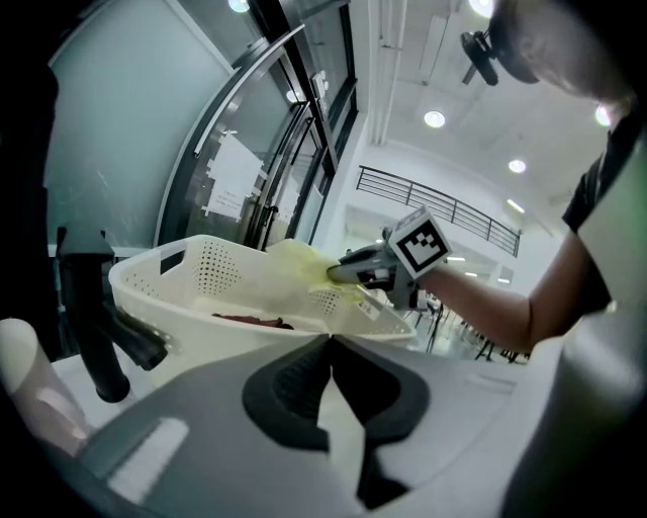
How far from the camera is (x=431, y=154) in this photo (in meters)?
3.122

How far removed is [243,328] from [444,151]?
503.7cm

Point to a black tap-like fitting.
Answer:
(93,325)

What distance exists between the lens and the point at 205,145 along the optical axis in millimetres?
591

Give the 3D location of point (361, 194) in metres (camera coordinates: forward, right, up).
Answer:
(3.437, 0.880, 1.563)

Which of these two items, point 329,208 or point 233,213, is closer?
point 233,213

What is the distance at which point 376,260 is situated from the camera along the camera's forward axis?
228 mm

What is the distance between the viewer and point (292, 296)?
36.3 centimetres

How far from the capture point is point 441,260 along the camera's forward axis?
0.564 feet

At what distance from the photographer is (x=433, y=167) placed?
10.311ft

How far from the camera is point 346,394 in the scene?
8.4 centimetres

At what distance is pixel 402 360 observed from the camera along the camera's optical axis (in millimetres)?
63

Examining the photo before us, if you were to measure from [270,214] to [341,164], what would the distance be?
206.4cm

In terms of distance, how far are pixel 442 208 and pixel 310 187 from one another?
11.075ft

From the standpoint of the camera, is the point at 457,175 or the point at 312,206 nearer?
the point at 312,206

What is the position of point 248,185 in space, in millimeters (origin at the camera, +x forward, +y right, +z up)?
(1083, -616, 599)

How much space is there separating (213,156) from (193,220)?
1.358ft

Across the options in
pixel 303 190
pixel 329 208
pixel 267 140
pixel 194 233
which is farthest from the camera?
pixel 329 208
